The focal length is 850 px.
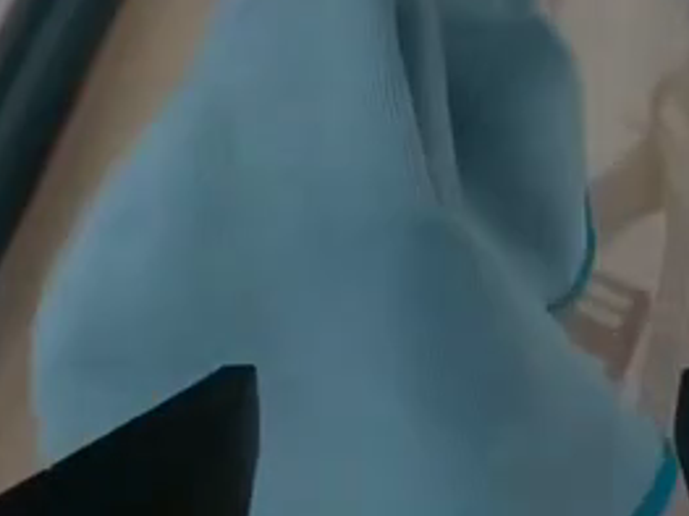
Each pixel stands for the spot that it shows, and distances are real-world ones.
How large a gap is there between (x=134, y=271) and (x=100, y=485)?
7.0cm

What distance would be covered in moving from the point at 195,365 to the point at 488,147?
61 mm

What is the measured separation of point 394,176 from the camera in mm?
119

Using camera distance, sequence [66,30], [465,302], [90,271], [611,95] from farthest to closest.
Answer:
1. [66,30]
2. [611,95]
3. [90,271]
4. [465,302]

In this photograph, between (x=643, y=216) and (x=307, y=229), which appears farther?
(x=643, y=216)

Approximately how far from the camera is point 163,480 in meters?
0.076

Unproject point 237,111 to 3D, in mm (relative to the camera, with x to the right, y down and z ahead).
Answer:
(-16, -22, 130)

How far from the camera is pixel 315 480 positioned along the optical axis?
0.136 meters

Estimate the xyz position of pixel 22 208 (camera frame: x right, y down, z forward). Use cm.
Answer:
(-8.7, -1.3, 23.7)

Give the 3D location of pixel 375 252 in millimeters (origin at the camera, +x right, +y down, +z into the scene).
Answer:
(5, -1, 122)

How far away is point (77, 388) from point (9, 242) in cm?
10.3

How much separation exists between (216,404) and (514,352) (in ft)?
0.163

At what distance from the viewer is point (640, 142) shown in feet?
0.740

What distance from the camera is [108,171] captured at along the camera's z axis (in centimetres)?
23.8

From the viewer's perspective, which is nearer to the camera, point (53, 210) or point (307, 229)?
point (307, 229)

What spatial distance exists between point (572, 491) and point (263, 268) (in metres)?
0.058

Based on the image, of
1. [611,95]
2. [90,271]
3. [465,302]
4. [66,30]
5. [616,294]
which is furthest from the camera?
[66,30]

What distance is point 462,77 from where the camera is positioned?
141 millimetres

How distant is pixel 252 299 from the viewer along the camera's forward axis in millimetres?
132

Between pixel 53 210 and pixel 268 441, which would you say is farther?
pixel 53 210

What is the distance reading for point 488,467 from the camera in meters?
0.126

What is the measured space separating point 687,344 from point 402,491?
10.5 cm

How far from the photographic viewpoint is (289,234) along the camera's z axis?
128 mm
